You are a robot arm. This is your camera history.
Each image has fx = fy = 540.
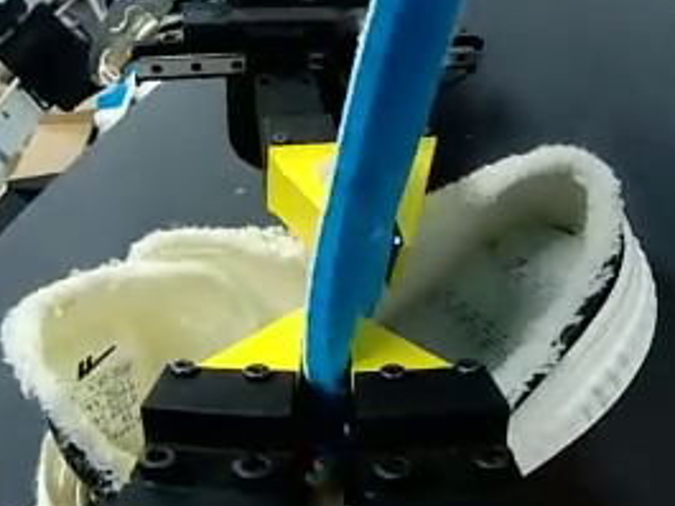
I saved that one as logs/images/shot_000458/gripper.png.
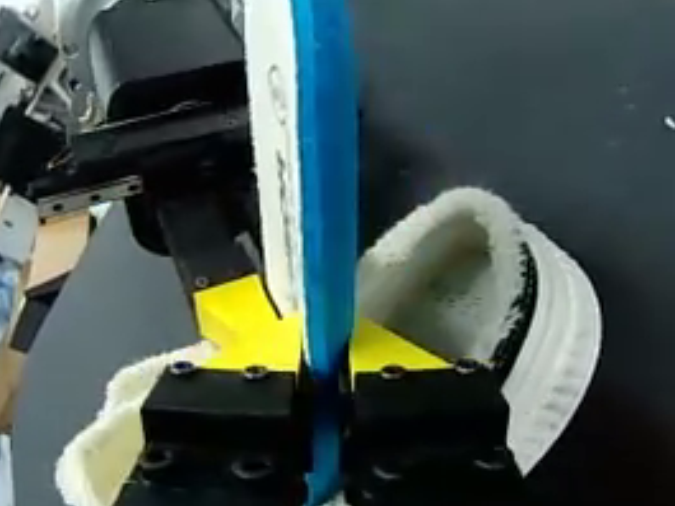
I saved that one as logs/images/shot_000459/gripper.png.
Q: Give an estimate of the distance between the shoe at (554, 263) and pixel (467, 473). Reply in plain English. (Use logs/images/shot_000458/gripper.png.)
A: That's roughly 11.8cm.
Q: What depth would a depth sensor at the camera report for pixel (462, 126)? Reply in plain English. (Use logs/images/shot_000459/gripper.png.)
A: It's roughly 23.5cm from the lens.
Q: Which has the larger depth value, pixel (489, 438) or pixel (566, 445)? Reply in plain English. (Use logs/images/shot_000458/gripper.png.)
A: The farther one is pixel (566, 445).
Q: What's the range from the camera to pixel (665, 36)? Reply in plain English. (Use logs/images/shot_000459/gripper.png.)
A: The depth is 16.5cm.
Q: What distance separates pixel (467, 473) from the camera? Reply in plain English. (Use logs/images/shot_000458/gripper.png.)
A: Around 7.5cm.
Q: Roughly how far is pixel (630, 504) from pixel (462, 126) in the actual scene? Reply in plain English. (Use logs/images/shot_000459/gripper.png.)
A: Around 17.4cm.
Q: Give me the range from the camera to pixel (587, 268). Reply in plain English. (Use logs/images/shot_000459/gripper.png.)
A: Approximately 16.8cm.
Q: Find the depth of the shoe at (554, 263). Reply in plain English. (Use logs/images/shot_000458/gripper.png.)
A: The depth is 17.6cm.
